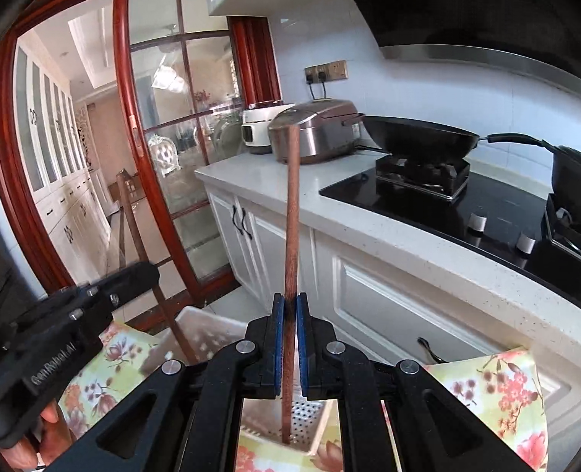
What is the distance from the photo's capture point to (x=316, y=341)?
8.6 centimetres

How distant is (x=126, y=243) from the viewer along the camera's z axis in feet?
7.845

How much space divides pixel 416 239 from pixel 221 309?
124.5 cm

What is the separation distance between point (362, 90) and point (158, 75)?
0.996 m

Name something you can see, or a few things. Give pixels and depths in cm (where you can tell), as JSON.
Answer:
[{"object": "floral cloth", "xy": [505, 397]}, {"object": "black hob", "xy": [421, 210], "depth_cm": 40.2}, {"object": "perforated holder", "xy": [307, 416], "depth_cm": 20.4}]

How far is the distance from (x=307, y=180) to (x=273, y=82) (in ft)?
2.967

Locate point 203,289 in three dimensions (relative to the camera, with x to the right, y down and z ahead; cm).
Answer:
(-55.6, 34.1, 141.3)

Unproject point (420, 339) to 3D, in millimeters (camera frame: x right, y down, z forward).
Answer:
(259, 203, 382)

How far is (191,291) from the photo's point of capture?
1372mm

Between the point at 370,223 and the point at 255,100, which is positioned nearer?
the point at 370,223

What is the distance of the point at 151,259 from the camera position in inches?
78.57

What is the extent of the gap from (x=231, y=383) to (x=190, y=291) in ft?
4.853

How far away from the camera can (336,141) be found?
0.752 m

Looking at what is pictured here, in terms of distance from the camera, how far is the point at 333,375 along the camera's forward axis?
70 mm

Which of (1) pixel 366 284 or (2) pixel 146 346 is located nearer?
(2) pixel 146 346

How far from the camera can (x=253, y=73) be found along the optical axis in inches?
44.37

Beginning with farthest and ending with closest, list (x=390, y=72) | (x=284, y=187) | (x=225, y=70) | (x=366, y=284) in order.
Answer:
1. (x=225, y=70)
2. (x=390, y=72)
3. (x=284, y=187)
4. (x=366, y=284)

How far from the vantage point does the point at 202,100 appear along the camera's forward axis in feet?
3.534
